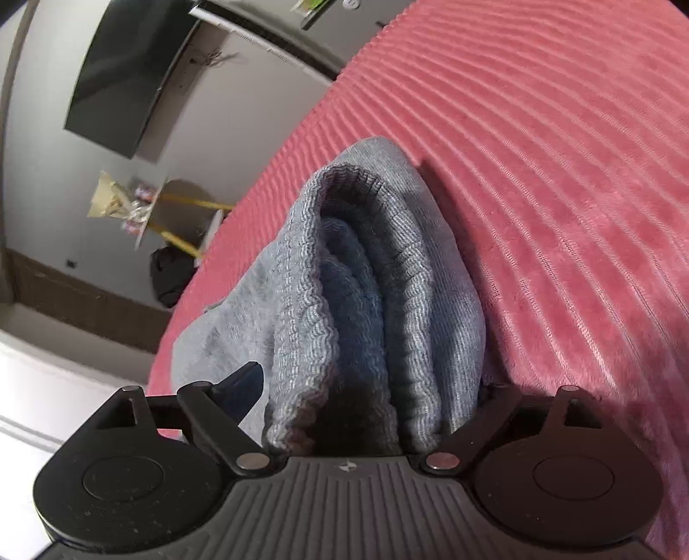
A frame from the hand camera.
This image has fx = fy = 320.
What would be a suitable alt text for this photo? A black gripper in front of a folded grey piece of fabric on a ribbed pinkish-red surface, in a tilted view of a room.
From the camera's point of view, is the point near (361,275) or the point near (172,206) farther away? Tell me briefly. The point near (172,206), it's more distant.
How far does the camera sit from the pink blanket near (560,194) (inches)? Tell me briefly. It's roughly 4.3 in from the lens.
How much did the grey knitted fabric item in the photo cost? The photo can't show what it cost, so I can't tell.
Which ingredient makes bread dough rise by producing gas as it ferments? Yeast
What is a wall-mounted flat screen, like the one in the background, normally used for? It is normally used for watching programmes, films or other video.
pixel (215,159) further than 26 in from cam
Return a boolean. true
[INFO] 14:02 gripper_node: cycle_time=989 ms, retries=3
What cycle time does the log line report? 989 ms
